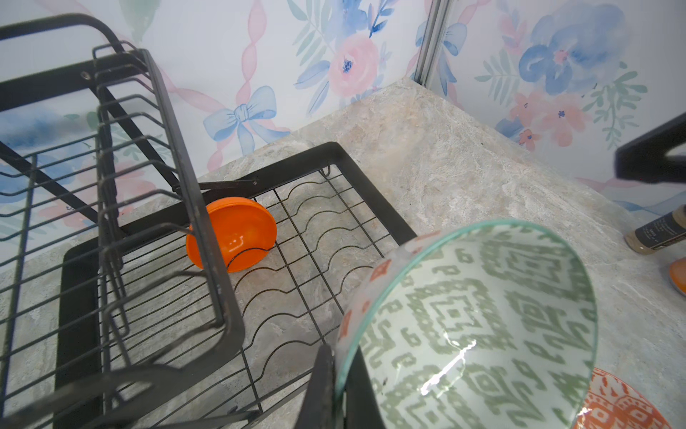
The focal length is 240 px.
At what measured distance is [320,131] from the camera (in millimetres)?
542

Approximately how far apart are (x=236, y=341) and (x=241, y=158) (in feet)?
1.502

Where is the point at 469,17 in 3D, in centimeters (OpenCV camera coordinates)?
(29.7, -42.3, 53.6)

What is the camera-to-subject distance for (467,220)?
0.417m

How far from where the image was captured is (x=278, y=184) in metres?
0.420

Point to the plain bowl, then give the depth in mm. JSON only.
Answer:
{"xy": [238, 238], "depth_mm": 346}

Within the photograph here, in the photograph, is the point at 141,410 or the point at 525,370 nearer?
the point at 141,410

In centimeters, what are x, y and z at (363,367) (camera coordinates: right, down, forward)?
(0.9, 4.5, 7.9)

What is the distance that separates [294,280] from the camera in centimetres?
35.2

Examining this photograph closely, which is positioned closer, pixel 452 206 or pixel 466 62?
pixel 452 206

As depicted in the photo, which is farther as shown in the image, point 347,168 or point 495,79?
point 495,79

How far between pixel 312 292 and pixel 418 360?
0.229 meters

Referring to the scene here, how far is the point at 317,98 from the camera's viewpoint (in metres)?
0.536

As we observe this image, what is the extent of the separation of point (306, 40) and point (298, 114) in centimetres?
13.1

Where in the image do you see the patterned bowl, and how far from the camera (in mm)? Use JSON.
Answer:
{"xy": [482, 315], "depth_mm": 133}

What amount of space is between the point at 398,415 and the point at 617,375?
1.223ft

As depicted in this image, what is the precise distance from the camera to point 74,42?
0.284 m

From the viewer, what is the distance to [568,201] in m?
0.438

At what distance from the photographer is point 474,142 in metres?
0.522
